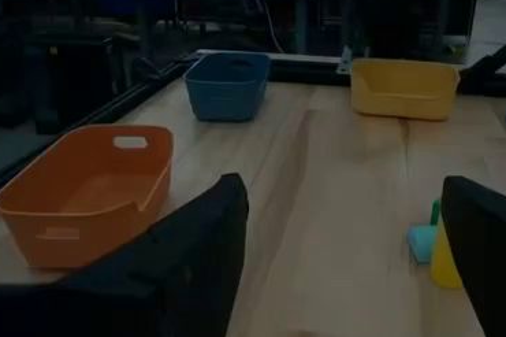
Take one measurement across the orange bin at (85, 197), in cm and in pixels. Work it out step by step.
Physical size: about 15.7 cm
Opposite edges: (13, 236), (172, 143)
Apparent size = sqrt((172 - 13)^2 + (236 - 143)^2) = 184 px
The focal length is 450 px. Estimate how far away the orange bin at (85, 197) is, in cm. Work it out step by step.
Depth = focal length * physical size / apparent size = 450 * 15.7 / 184 = 38.4 cm
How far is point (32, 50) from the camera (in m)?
2.290
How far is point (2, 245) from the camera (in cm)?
36.1
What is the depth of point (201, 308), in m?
0.073
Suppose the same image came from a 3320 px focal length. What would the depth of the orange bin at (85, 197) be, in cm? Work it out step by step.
Depth = focal length * physical size / apparent size = 3320 * 15.7 / 184 = 283.3 cm
